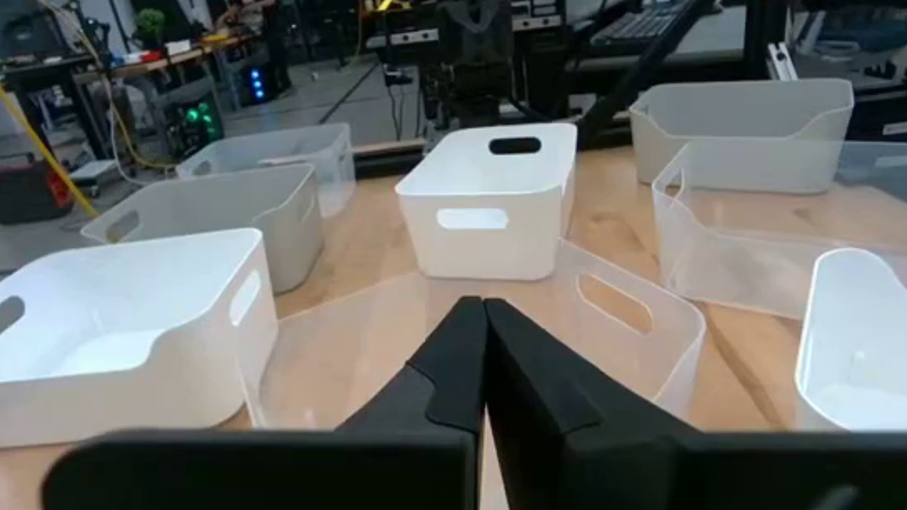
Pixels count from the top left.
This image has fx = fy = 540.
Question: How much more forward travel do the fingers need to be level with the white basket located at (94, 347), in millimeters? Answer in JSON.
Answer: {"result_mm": 282}

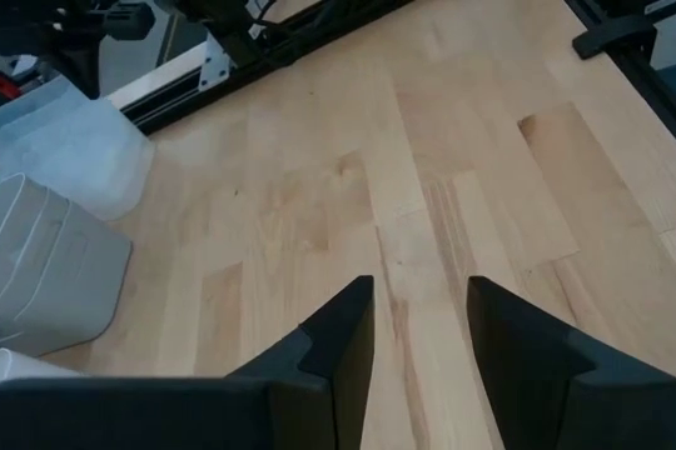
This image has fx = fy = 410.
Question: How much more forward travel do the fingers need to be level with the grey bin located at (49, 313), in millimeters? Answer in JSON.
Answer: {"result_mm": 228}

